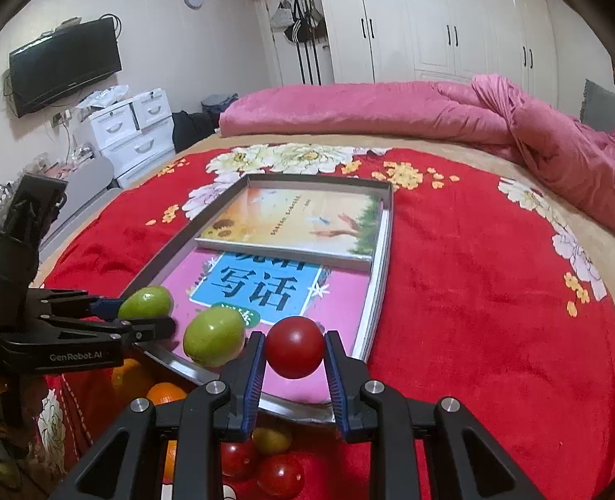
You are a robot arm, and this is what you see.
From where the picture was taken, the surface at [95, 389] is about 0.149 metres away.
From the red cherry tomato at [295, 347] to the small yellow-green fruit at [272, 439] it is 0.071 metres.
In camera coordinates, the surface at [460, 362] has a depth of 0.151 metres.
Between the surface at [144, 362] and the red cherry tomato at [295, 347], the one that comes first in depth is the red cherry tomato at [295, 347].
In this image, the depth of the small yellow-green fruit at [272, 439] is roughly 0.118 metres.
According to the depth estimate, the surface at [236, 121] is 0.754 metres from the camera.
